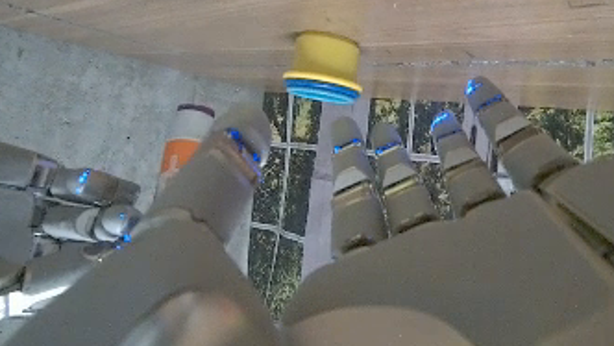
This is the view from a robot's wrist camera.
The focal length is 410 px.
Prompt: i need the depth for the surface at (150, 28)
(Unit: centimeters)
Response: Around 59.1 centimeters.

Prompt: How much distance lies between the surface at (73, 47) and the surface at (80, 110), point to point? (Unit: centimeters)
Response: That's roughly 10.9 centimeters.

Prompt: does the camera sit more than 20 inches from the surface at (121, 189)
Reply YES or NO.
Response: NO

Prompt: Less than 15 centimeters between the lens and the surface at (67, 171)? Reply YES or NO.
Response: NO

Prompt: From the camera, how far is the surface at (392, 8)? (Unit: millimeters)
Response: It's 306 millimeters away.

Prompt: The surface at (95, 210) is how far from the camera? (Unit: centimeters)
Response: Estimated at 28.2 centimeters.

